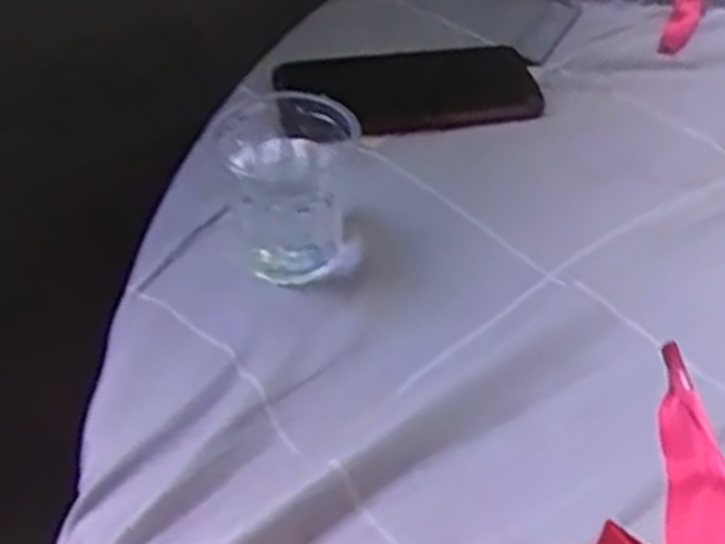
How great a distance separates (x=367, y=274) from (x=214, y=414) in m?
0.112

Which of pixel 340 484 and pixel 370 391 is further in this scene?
pixel 370 391

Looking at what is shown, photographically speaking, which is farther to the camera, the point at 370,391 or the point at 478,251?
the point at 478,251

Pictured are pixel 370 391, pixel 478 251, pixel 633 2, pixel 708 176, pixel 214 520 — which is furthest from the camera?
pixel 633 2

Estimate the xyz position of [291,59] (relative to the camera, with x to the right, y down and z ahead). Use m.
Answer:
(-0.047, -0.140, 0.609)

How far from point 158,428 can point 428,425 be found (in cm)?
11.6

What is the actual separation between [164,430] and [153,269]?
111mm

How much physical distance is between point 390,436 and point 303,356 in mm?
65

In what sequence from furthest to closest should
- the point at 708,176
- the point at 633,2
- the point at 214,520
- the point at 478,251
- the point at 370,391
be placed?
1. the point at 633,2
2. the point at 708,176
3. the point at 478,251
4. the point at 370,391
5. the point at 214,520

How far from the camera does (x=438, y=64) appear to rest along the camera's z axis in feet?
1.942

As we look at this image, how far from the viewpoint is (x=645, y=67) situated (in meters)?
0.624

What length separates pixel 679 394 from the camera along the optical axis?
0.237 meters

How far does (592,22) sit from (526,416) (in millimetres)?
376

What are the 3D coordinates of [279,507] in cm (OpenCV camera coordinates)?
(-3.2, 9.1, 35.6)

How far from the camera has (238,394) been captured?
0.412 metres

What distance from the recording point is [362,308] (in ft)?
1.477

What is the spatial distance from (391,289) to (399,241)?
3.7 cm

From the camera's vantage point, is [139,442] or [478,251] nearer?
[139,442]

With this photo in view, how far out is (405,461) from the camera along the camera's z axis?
15.06 inches

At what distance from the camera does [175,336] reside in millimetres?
437

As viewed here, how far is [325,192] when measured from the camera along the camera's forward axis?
49.7cm

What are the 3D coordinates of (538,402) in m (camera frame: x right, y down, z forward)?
(0.080, 0.059, 0.414)

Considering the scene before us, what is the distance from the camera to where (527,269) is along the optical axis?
478 mm
